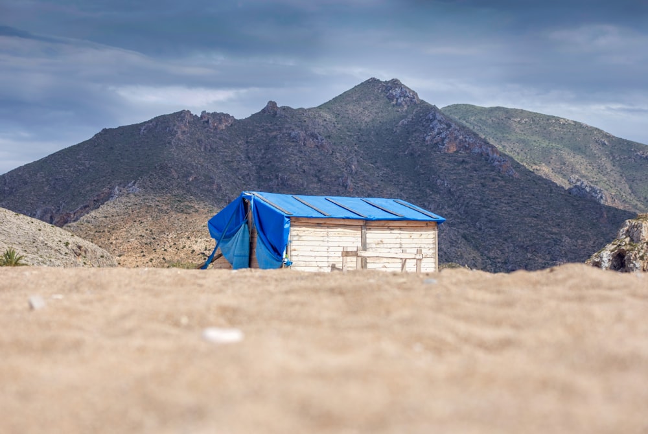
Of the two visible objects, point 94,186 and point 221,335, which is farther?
point 94,186

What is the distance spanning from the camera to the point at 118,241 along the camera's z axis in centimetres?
3609

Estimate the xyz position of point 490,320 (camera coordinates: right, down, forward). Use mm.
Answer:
(1495, 930, 4988)

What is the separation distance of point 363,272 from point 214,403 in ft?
19.5

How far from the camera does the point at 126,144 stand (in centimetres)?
5419

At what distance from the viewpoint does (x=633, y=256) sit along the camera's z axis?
14.6 metres

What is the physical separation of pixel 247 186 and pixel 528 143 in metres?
42.7

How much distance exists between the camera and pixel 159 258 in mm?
33000

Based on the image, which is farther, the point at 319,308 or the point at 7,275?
the point at 7,275

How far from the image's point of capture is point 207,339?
4422 mm

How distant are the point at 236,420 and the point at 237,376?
0.59 m

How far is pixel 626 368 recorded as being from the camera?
3.84 m

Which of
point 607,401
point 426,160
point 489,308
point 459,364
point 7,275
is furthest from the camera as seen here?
point 426,160

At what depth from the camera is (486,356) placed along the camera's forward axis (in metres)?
4.10

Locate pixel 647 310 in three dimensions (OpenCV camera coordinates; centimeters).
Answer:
(304, 88, 521)

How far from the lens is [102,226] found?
3819 cm

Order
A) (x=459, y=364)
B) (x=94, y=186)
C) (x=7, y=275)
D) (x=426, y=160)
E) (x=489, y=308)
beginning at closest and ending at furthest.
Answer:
(x=459, y=364)
(x=489, y=308)
(x=7, y=275)
(x=94, y=186)
(x=426, y=160)

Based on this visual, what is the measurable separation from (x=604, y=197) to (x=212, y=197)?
3929 centimetres

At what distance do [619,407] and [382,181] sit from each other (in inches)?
2077

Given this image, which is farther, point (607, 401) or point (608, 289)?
point (608, 289)

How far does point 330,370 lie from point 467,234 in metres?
45.5

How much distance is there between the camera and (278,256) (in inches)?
595

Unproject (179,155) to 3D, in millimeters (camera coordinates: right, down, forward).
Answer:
(-13187, -5660, 50719)
